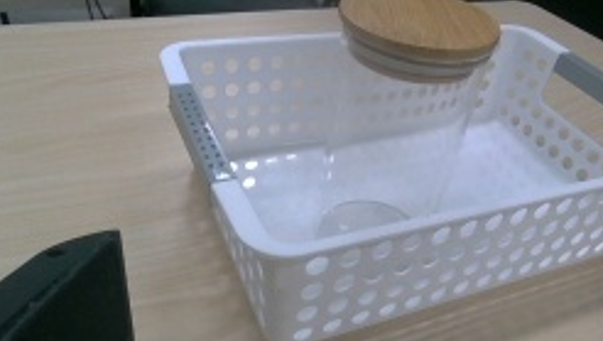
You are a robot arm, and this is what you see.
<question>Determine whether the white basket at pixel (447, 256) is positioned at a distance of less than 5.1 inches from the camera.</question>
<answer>No.</answer>
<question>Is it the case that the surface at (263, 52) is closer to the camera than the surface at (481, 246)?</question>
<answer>No.</answer>
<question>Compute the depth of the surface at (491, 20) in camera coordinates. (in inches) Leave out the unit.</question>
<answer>9</answer>
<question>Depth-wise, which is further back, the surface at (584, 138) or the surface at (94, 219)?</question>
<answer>surface at (584, 138)</answer>
